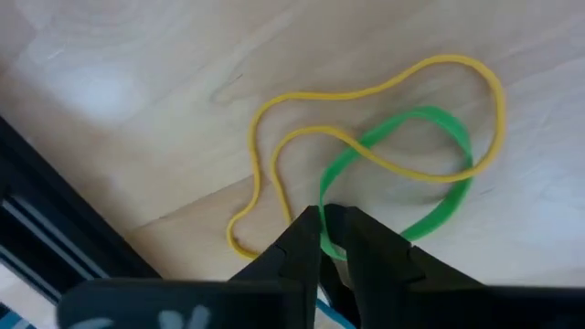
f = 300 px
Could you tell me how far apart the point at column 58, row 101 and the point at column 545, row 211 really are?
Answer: I'd say 0.204 metres.
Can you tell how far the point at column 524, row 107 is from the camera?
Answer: It's about 0.093 metres away.
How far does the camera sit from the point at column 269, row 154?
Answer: About 0.120 metres.
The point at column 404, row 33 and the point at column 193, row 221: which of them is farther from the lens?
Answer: The point at column 193, row 221 is further away.
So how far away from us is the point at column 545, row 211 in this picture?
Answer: 0.108 metres from the camera.
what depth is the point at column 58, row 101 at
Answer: About 0.130 metres.
